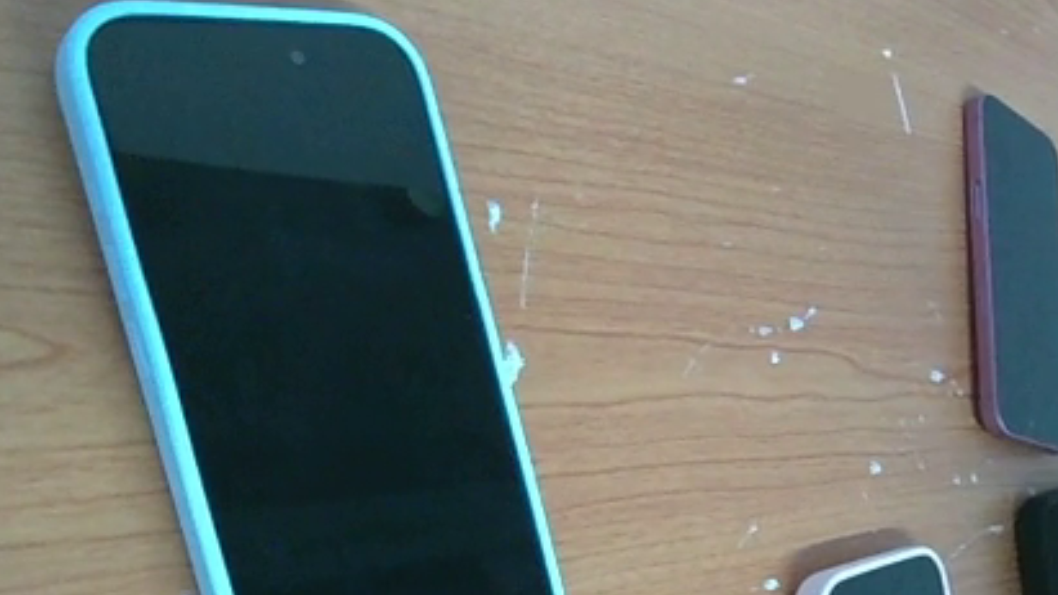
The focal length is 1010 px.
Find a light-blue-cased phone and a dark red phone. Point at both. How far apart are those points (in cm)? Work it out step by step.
Light-blue-cased phone: at (317, 369), depth: about 20.6 cm
Dark red phone: at (1023, 274), depth: about 42.1 cm
Gap across the image: about 22.8 cm
Depth gap = 42.1 - 20.6 = 21.5 cm
Straight-line distance = sqrt(gap across the image^2 + depth gap^2) = sqrt(22.8^2 + 21.5^2) = 31.3 cm
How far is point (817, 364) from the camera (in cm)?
33.3
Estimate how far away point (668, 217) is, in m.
0.29
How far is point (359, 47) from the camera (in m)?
0.22
